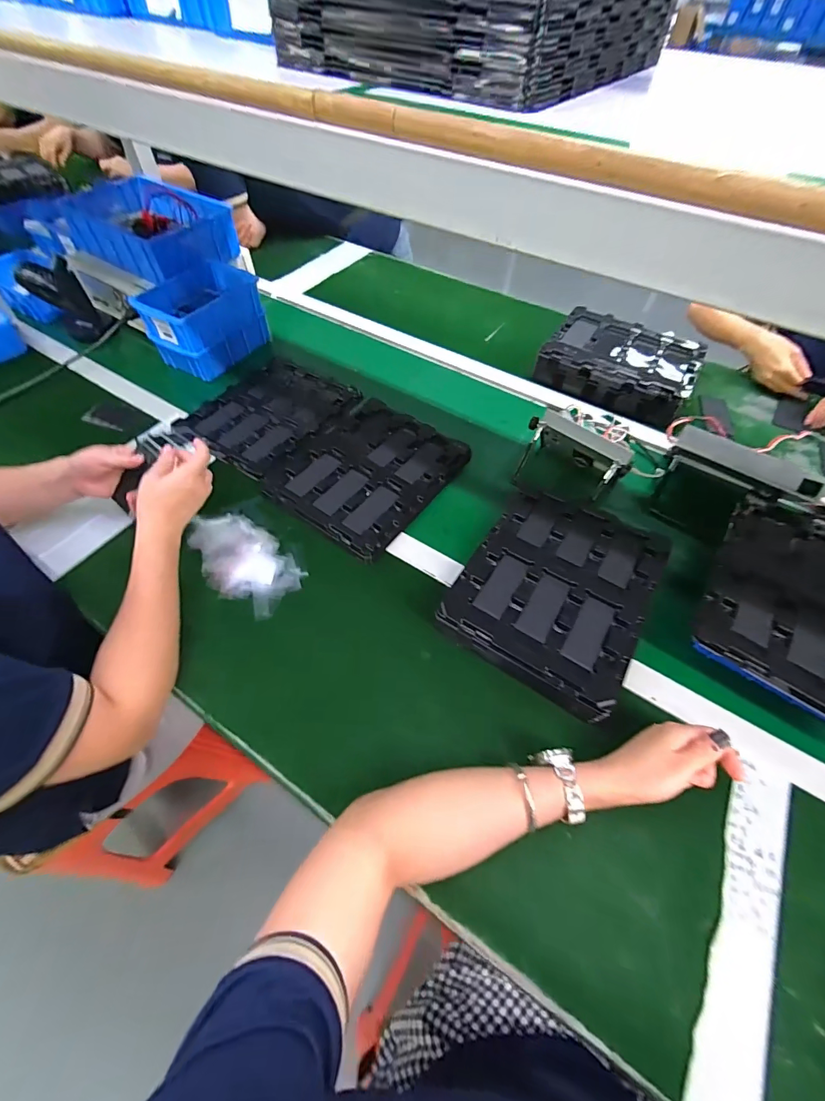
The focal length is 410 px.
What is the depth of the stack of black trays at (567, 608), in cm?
53.8
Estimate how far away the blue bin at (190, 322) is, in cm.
80.6
